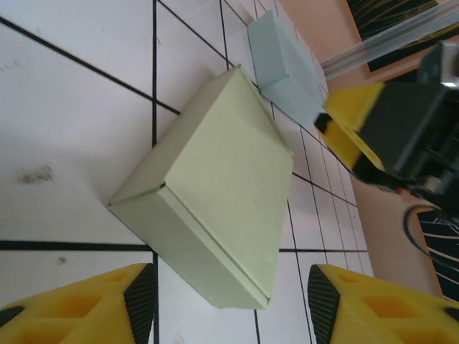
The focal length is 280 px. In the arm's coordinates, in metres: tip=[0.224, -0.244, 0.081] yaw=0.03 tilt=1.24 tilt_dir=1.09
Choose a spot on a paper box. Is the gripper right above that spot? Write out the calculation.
Paper box: pixel (204, 198)
Where the gripper would land: (101, 291)
Offset right in the image: about 0.023 m
Offset up in the image: about 0.044 m
Image right, in the arm's axes = (cos(yaw), sin(yaw)) = (cos(0.03), sin(0.03)) = (1.000, 0.030)
Image up, in the arm's axes = (-sin(yaw), cos(yaw)) = (-0.030, 1.000)
Move = offset right * image right + offset up * image up = 0.023 * (1.000, 0.030) + 0.044 * (-0.030, 1.000) = (0.022, 0.045) m
New position = tip + move = (0.224, -0.244) + (0.022, 0.045) = (0.246, -0.199) m
Distance to move = sqrt(0.022^2 + 0.045^2) = 0.050 m
Lined up (within 0.02 m)? 0.050 >= 0.02, so no
